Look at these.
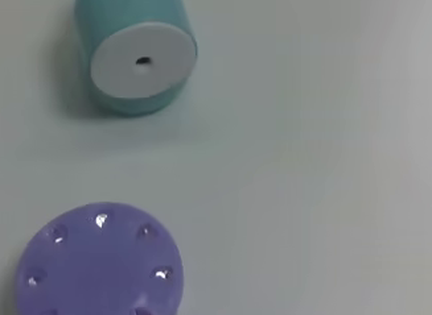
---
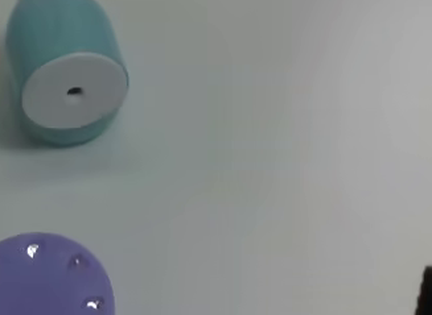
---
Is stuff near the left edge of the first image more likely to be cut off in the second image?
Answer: Yes
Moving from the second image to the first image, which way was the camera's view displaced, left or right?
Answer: Left
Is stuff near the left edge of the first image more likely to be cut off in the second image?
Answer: Yes
